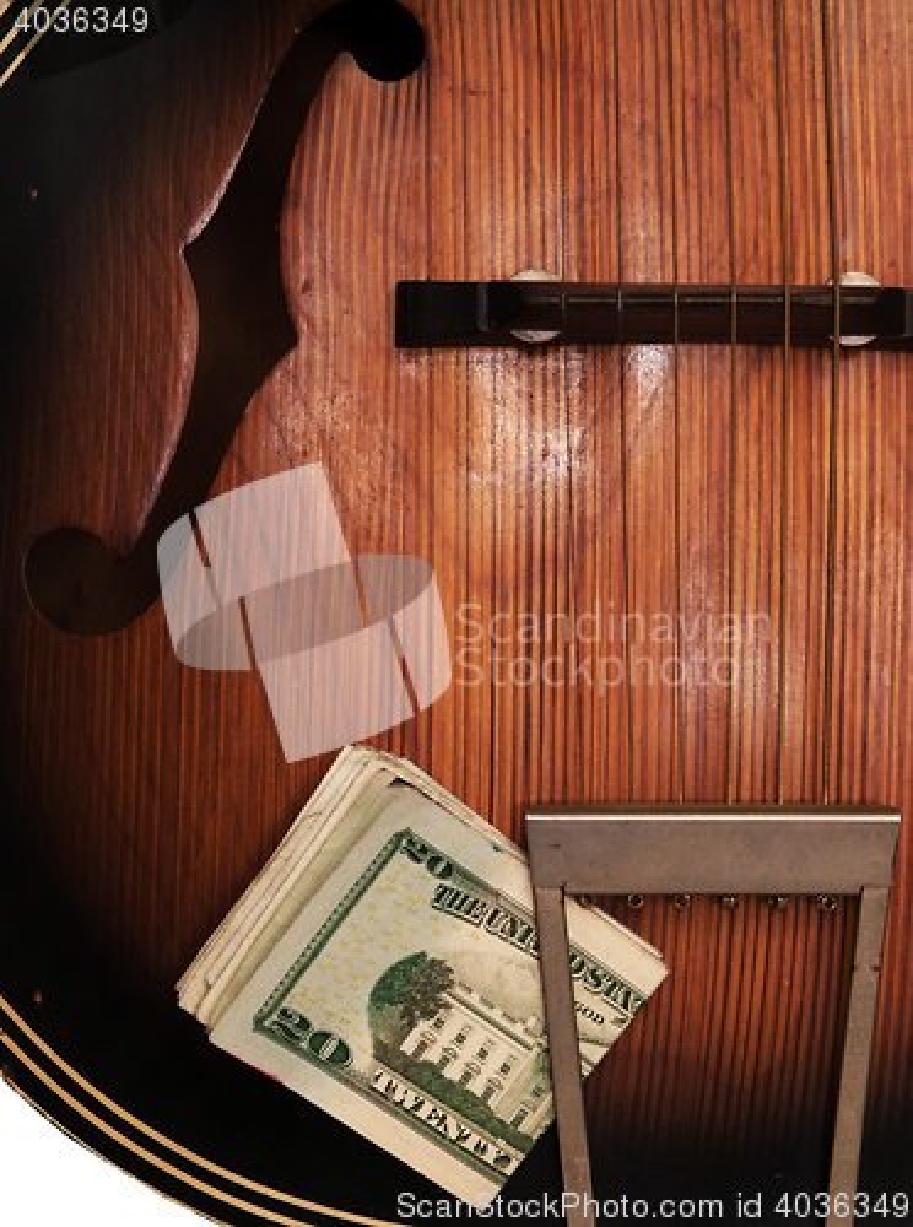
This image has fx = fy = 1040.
the folded twenty dollar bill @ 408,975 → the point at 455,185 length (millimetres) = 167
camera depth of the point at 455,185 (millimetres) = 220
distance between the point at 499,948 and the point at 874,35 (millimetres) = 211
